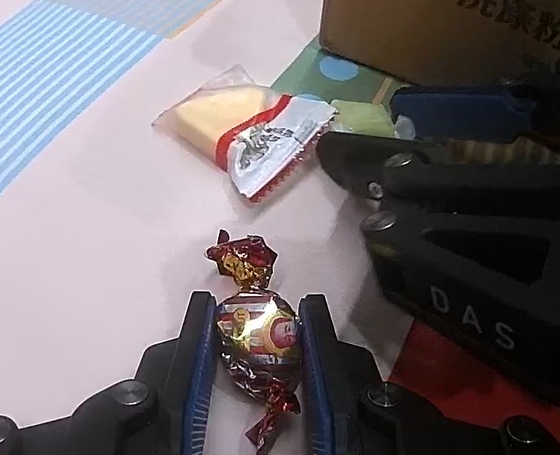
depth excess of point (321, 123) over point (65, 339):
28 millimetres
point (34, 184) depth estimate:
150 millimetres
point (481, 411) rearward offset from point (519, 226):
48 millimetres
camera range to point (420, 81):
183 millimetres
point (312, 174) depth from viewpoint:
160 millimetres
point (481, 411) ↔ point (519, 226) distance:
75 millimetres
